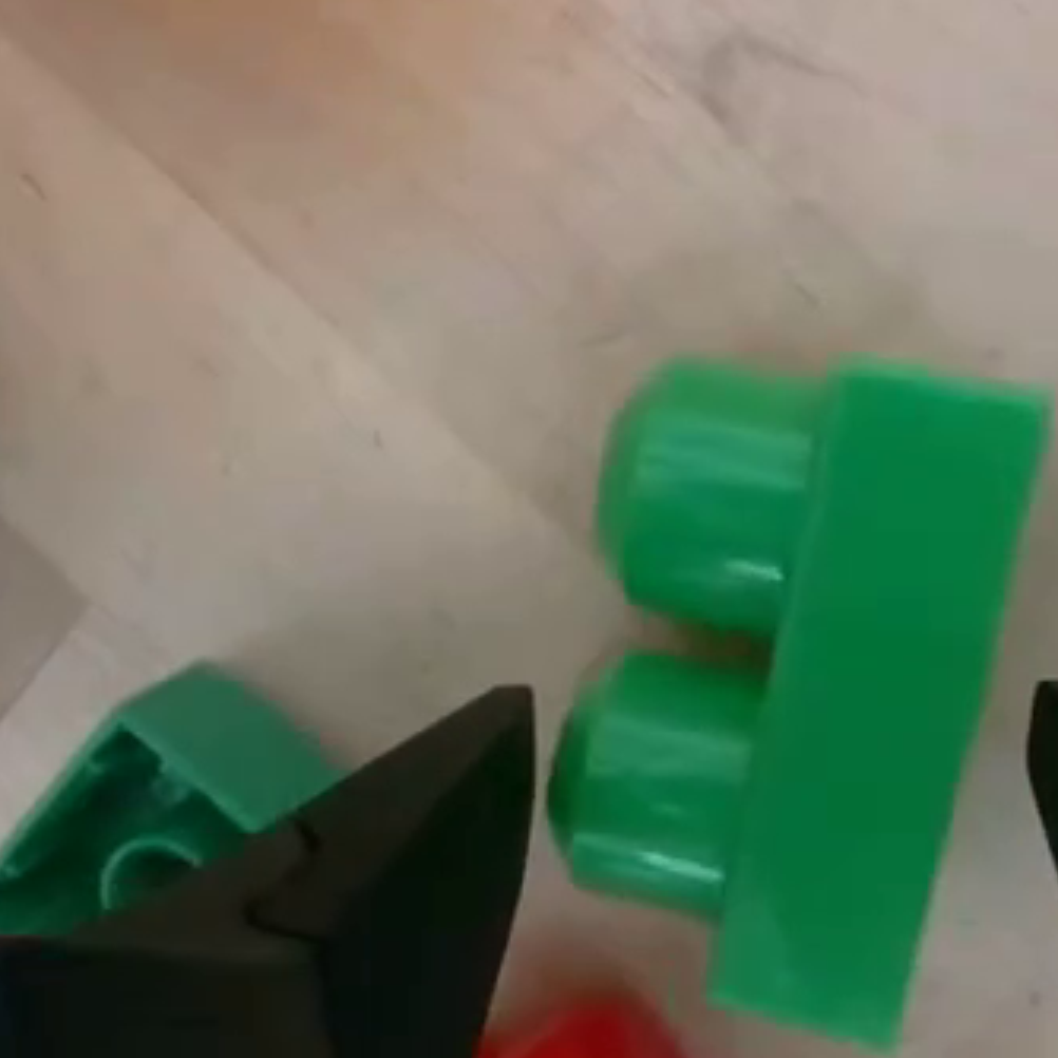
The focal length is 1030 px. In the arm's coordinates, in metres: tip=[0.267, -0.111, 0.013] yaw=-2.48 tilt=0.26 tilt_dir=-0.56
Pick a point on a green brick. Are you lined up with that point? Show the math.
Green brick: at (818, 733)
Spot straight below the gripper: (778, 724)
Gap right in the image: about 0.003 m
Gap up in the image: about 0.004 m
Image right, in the arm's axes = (cos(yaw), sin(yaw)) = (cos(-2.48), sin(-2.48)) = (-0.789, -0.614)
Image up, in the arm's axes = (-sin(yaw), cos(yaw)) = (0.614, -0.789)
Move = gap right * image right + gap up * image up = 0.003 * (-0.789, -0.614) + 0.004 * (0.614, -0.789) = (0.000, -0.005) m
Target = tip + move = (0.267, -0.111) + (0.000, -0.005) = (0.267, -0.116) m
Length of the move = sqrt(0.000^2 + (-0.005)^2) = 0.005 m
Lined up (within 0.02 m)? 0.005 < 0.02, so yes
